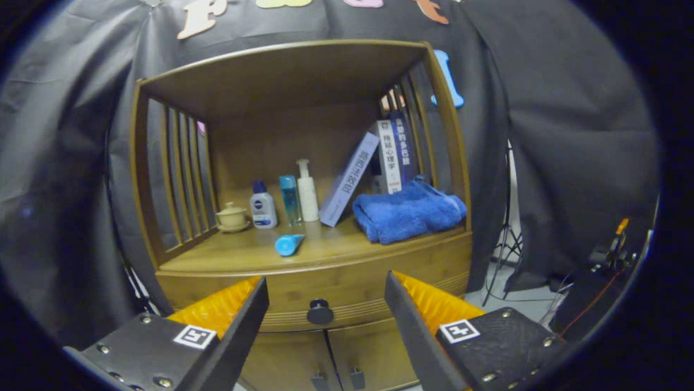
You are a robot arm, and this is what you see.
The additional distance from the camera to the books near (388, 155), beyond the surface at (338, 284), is 21.3 centimetres.
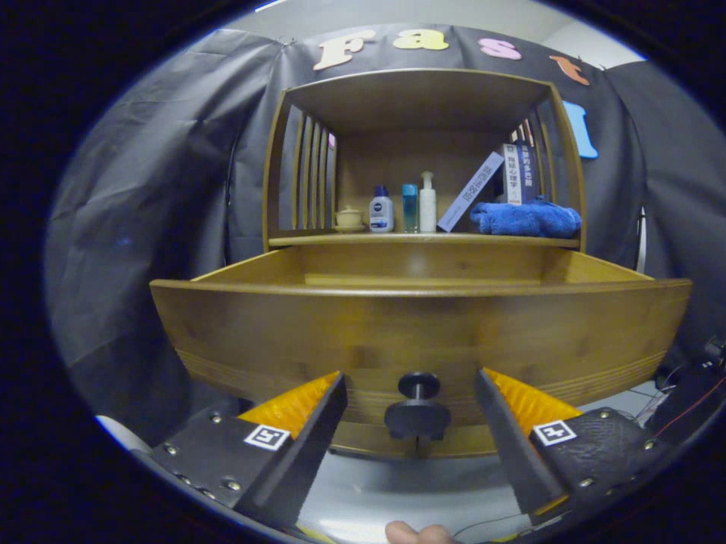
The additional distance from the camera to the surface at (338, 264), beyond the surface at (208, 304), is 28.5 centimetres.
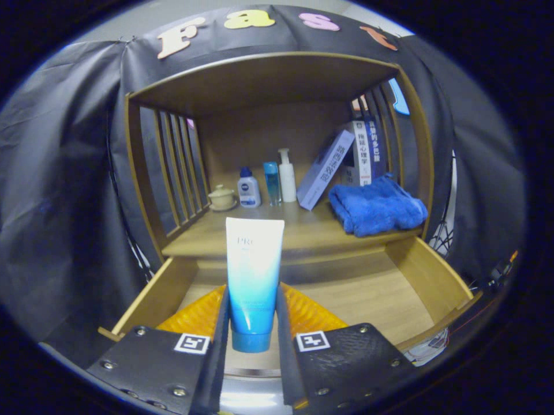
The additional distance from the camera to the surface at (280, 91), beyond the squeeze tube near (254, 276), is 31.3 centimetres.
